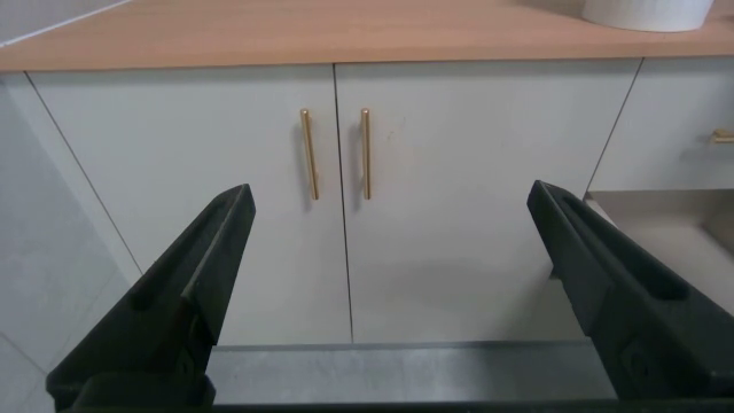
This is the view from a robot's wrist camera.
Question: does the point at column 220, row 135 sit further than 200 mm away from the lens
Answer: Yes

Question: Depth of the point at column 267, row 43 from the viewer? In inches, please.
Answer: That's 18.8 in.

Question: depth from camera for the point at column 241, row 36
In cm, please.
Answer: Close to 51.5 cm.

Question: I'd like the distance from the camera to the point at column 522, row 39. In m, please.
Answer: Somewhere near 0.491 m.

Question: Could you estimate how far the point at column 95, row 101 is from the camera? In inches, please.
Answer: About 19.2 in from the camera.

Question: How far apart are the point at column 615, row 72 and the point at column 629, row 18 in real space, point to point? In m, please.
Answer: Straight line: 0.084 m.

